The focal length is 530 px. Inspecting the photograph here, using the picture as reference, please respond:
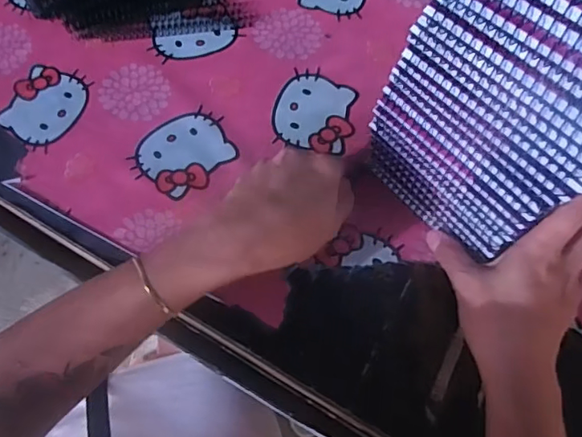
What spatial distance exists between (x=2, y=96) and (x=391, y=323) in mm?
404

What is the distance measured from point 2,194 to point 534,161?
0.41m

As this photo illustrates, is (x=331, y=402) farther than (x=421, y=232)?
No

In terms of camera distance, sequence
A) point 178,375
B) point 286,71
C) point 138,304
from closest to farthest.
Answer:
point 138,304
point 286,71
point 178,375

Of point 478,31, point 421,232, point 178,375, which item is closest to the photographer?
point 478,31

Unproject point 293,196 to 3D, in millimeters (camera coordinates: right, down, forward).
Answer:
(1, -15, 346)

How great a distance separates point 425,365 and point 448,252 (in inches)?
3.44

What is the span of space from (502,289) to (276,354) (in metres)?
0.17

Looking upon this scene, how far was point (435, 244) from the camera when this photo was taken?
0.44 metres

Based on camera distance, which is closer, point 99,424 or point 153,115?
point 153,115

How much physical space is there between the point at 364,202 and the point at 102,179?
0.23 meters

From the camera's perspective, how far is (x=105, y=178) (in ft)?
1.49

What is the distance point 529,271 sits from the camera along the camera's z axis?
1.228 feet

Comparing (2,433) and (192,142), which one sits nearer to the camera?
(2,433)

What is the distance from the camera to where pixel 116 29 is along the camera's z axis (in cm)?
50.5

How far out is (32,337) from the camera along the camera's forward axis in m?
0.29

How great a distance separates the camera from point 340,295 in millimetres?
432

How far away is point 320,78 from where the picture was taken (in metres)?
0.51

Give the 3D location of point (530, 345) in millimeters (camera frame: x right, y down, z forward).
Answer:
(151, 80, 361)

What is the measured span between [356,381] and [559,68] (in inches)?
10.04

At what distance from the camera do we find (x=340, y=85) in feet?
1.65

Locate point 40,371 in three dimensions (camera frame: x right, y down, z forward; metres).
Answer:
(-0.141, 0.086, 0.292)

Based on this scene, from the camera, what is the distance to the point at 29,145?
1.506ft
